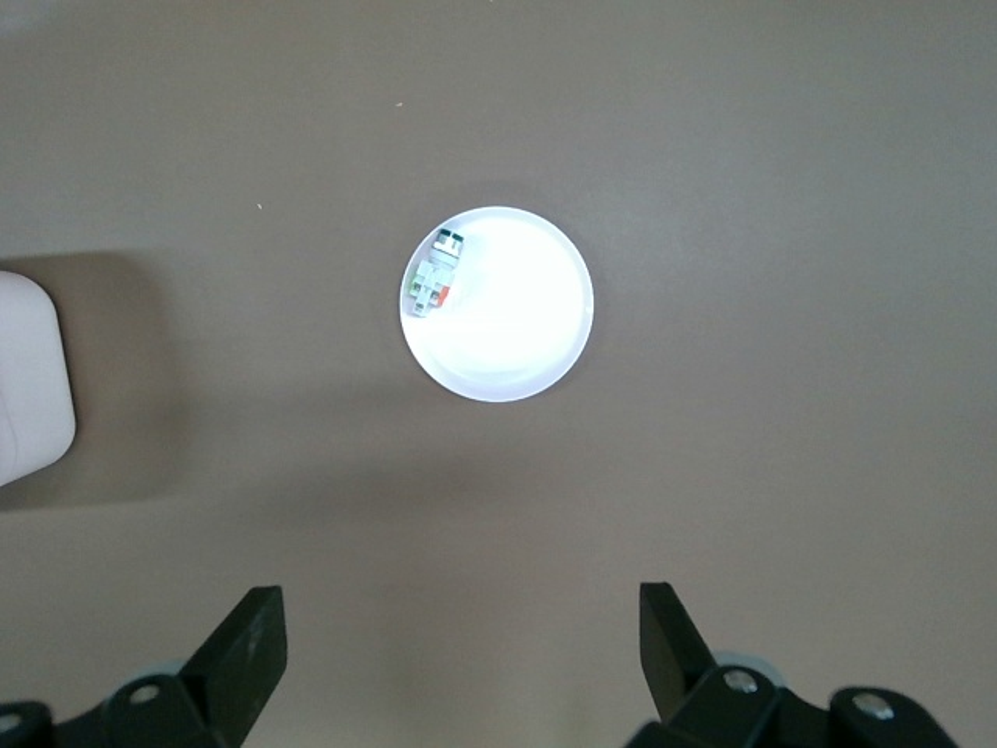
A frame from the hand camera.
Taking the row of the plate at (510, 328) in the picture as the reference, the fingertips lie below it.
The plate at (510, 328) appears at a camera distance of 59.2 centimetres.
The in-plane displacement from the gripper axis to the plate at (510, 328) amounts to 2.3 centimetres to the right and 5.7 centimetres up.
